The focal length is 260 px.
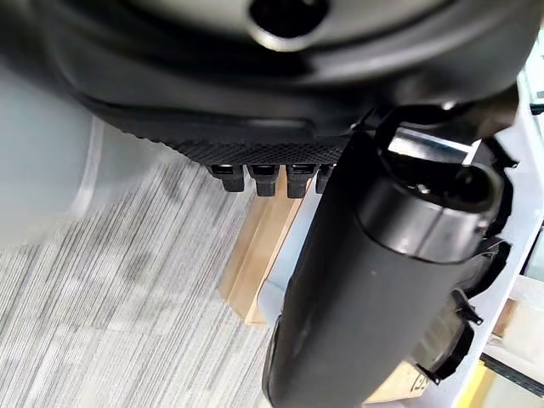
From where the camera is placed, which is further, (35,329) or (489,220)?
(35,329)

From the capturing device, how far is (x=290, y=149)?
0.088 m

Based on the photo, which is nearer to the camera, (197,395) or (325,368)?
(325,368)

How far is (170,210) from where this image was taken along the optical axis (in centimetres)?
62.2

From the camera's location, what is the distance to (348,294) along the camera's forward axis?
0.070 metres

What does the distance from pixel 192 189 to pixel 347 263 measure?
2.027 feet

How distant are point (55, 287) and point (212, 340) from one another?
443mm

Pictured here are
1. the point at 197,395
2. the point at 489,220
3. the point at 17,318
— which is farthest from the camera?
the point at 197,395

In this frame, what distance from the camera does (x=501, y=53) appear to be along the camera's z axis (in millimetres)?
43

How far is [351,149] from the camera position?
66 millimetres

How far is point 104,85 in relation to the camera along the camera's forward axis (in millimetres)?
51

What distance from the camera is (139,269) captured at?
633 millimetres

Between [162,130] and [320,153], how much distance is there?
50mm

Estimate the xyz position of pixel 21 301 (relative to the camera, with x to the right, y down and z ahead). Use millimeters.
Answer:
(-555, 183, 538)

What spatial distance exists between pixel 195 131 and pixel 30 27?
0.035 m

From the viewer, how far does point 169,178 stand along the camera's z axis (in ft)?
1.964

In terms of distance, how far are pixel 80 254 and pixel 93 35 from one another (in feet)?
2.222

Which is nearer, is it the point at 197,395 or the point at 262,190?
the point at 262,190

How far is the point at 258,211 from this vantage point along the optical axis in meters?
0.682

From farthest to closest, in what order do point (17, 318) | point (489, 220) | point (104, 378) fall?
point (104, 378) > point (17, 318) > point (489, 220)

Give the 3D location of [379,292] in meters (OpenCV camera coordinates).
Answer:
(0.024, 0.020, 0.066)

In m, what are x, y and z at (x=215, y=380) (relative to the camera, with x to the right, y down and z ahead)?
(-0.234, 0.563, 0.879)

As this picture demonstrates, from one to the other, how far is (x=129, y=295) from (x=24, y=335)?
0.708ft
